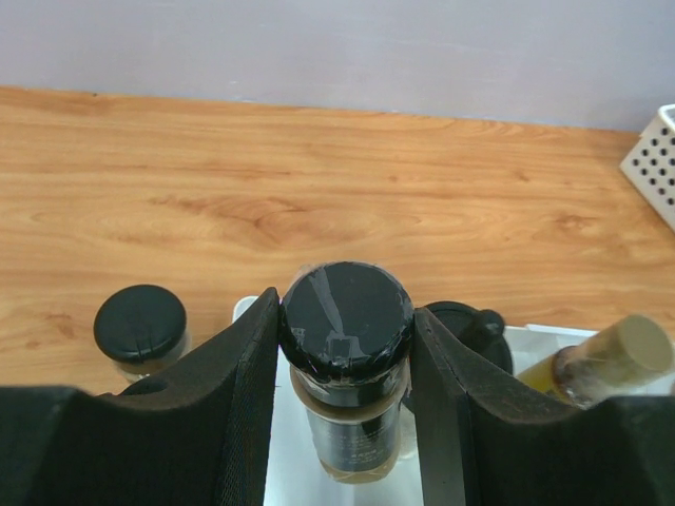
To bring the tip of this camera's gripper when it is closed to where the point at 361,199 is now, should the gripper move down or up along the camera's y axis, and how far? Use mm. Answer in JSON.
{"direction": "up", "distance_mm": 70}

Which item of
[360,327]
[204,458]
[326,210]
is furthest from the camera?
[326,210]

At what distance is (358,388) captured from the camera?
128mm

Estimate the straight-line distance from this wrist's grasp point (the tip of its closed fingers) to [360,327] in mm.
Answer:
21

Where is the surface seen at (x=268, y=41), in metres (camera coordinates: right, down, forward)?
(-0.062, -0.193, 0.418)

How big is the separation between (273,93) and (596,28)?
33.2 cm

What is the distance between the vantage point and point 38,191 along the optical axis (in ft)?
1.22

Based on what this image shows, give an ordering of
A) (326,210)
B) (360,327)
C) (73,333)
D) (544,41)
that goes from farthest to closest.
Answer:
(544,41), (326,210), (73,333), (360,327)

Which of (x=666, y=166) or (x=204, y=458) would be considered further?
(x=666, y=166)

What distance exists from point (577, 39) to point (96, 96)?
477 mm

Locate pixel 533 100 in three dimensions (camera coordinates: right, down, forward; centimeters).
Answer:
(22.5, -17.5, 51.2)

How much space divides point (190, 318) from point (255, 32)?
0.847ft

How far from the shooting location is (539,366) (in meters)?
0.26

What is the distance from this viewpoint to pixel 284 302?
0.14 meters

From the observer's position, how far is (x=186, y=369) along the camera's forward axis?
8.9 centimetres

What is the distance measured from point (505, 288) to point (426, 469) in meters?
0.32

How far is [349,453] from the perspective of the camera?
169 mm

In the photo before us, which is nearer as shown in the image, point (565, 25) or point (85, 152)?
point (85, 152)

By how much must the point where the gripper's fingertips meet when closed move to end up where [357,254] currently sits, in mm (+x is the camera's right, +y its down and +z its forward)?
(10, -19, 242)

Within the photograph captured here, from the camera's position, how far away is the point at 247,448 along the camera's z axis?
7.2 cm

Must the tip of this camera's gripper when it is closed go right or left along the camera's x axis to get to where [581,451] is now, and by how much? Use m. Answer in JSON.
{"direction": "right", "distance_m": 0.016}

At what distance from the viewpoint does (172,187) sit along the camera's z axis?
0.40m

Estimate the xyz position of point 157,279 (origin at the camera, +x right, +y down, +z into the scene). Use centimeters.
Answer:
(-13.4, 2.0, 34.7)

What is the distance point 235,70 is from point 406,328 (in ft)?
1.26

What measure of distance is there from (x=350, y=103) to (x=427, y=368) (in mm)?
424

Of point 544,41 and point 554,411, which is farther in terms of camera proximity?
point 544,41

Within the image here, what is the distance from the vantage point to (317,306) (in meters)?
0.13
